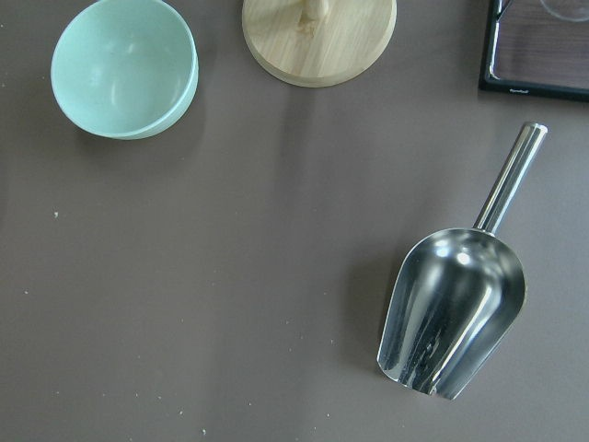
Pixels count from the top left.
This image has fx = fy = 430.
The distance between the camera and the steel scoop @ (x=456, y=308) comes out to 35.3 cm.
The distance between the camera and the point at (x=282, y=39) comes out to 41.1 cm.
The distance between the camera and the point at (x=375, y=344) comes out to 37.9 cm.
The distance between the camera and the point at (x=564, y=126) comes out to 38.4 cm.
The distance between the camera and the point at (x=139, y=333) comes out to 40.2 cm.
The distance between the camera and the point at (x=520, y=117) comes out to 38.9 cm.
The straight-line distance between the steel scoop @ (x=456, y=308) and the point at (x=520, y=117) is 18.5 cm.
The estimated depth of the point at (x=481, y=206) from the camera is 38.3 cm.
